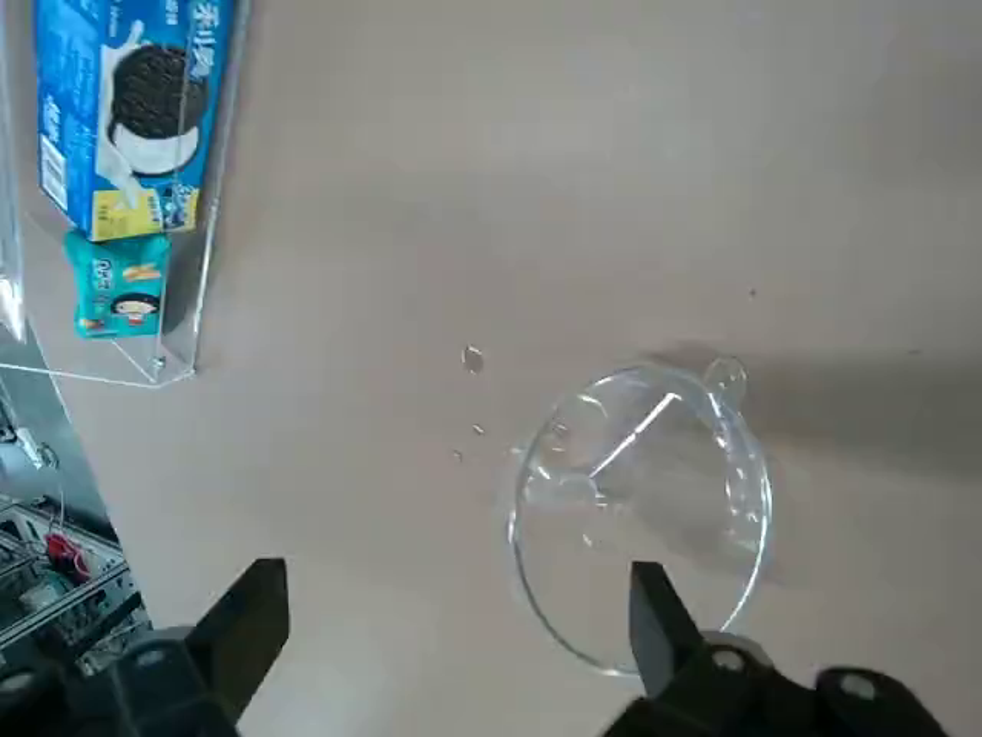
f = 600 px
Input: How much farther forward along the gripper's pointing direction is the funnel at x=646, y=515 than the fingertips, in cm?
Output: About 13.0 cm, forward only.
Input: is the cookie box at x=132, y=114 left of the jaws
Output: yes
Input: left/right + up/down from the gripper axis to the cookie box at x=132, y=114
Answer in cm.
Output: The gripper should go 18.1 cm left and 16.6 cm up.
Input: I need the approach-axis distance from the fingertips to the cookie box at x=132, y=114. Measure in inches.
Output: Something like 6.6 in.
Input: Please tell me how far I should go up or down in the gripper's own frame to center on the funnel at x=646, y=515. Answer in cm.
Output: The up/down move of the end effector in its own frame that lines it up with the funnel at x=646, y=515 is 3.3 cm down.
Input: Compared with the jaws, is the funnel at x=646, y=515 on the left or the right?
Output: Easy: right.
